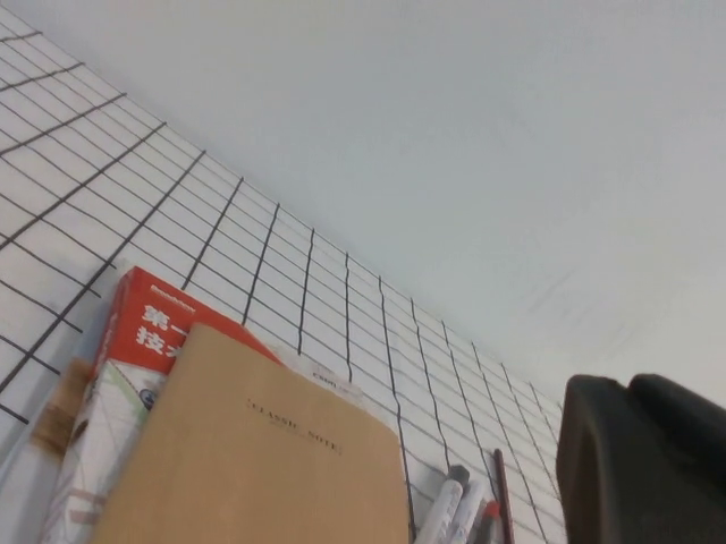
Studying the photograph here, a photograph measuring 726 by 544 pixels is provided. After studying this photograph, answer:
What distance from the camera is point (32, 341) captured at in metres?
0.33

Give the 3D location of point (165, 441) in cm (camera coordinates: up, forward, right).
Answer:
(-6.6, 28.4, -7.9)

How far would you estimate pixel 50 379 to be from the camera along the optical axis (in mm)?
319

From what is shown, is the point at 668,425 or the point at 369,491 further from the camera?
the point at 369,491

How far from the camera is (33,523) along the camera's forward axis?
0.787ft

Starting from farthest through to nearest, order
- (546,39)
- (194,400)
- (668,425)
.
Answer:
1. (546,39)
2. (194,400)
3. (668,425)

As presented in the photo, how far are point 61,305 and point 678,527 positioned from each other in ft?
1.19

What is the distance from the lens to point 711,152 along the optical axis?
70.8 centimetres

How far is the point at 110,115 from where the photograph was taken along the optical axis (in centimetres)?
63.6

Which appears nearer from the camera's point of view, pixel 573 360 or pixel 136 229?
pixel 136 229

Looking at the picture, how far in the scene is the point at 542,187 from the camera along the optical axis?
0.73 metres

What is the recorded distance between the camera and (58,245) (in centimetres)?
41.2

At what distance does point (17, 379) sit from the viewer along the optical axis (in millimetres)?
307

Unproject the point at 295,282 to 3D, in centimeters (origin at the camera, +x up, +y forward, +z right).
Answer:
(-0.2, 60.7, -5.4)

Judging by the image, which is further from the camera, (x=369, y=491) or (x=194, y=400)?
(x=369, y=491)

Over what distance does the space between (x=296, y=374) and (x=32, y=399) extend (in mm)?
148

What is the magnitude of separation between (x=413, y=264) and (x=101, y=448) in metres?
0.54

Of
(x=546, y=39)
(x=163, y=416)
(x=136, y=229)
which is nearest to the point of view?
(x=163, y=416)

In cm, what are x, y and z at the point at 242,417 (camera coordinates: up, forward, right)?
(-6.6, 33.2, -5.5)

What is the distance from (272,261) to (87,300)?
23.9 cm

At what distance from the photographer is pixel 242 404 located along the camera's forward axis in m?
0.34

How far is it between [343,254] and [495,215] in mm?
171

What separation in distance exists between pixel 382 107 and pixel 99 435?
0.50 m
